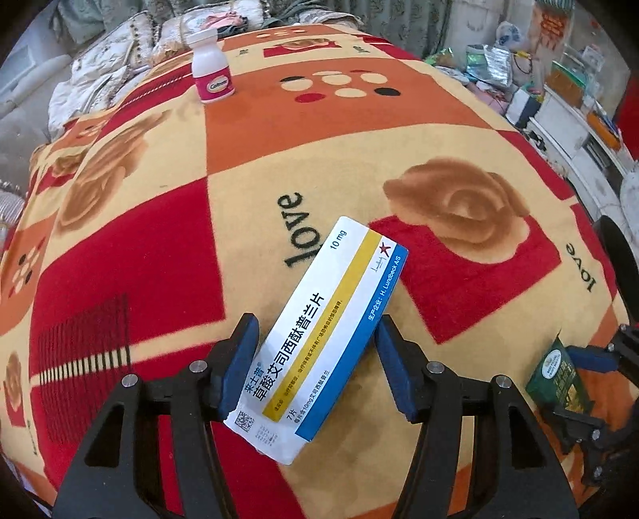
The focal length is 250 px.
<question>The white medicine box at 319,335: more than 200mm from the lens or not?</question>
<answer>no</answer>
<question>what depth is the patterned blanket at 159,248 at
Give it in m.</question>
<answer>about 0.153m</answer>
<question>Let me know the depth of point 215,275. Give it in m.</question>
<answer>about 0.143m</answer>
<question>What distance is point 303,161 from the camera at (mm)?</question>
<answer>about 184mm</answer>
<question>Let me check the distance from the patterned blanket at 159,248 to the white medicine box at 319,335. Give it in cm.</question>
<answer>about 13.1cm</answer>
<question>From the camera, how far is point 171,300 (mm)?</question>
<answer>about 135mm</answer>
